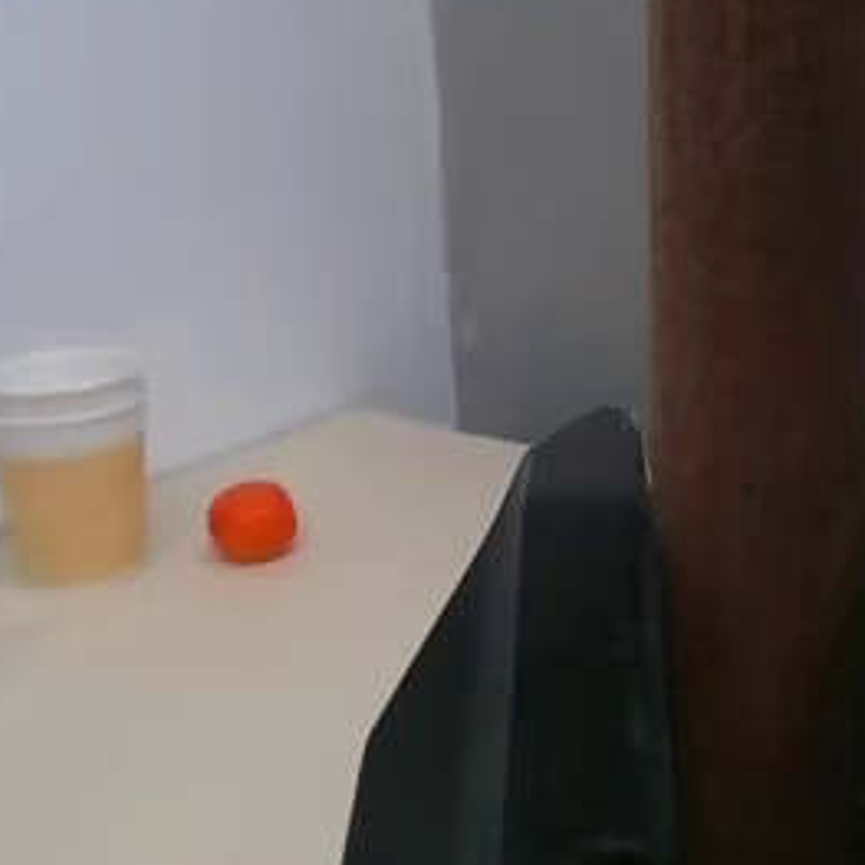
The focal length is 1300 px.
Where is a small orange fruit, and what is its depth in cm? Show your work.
Position in the image: (254, 524)
Endpoints: (211, 536), (292, 509)
Size in pixels = √((292 - 211)² + (536 - 509)²) = 85 px
True size ≈ 4.1 cm
Depth = focal length · true size / size in pixels = 1300 · 4.1 / 85 = 62.7 cm
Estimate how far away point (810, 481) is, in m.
0.07
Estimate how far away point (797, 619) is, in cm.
6.8
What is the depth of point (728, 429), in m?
0.07
